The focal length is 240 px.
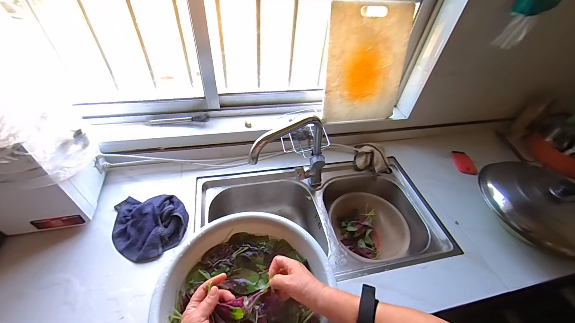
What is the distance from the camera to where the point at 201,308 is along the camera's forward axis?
0.381 meters

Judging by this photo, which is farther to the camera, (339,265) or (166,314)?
(339,265)

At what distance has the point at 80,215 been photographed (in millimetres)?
603

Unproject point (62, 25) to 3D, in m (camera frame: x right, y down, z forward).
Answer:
(-0.584, -0.355, 0.633)

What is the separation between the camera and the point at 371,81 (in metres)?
0.832

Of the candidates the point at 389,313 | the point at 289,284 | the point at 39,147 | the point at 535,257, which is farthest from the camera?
the point at 535,257

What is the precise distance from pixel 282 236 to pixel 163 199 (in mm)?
342

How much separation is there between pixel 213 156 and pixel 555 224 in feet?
3.204

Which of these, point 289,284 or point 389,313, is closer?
point 389,313

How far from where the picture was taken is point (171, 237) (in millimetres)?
626

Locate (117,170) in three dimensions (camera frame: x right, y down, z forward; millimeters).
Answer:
(-526, 27, 753)

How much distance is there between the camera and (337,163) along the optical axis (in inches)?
35.89

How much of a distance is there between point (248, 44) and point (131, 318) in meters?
0.762

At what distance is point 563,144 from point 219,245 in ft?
4.197

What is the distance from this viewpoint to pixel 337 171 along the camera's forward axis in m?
0.899

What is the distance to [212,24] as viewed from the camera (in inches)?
27.39

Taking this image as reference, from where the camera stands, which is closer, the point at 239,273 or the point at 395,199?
the point at 239,273

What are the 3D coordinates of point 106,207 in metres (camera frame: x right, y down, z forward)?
(-0.494, 0.125, 0.665)

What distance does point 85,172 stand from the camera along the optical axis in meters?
0.625

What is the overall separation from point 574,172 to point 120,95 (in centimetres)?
166.8

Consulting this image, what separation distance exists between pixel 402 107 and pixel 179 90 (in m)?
0.831

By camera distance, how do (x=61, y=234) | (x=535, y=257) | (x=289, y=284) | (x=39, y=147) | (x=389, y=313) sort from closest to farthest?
1. (x=389, y=313)
2. (x=289, y=284)
3. (x=39, y=147)
4. (x=61, y=234)
5. (x=535, y=257)

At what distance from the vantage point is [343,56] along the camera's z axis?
2.500 ft
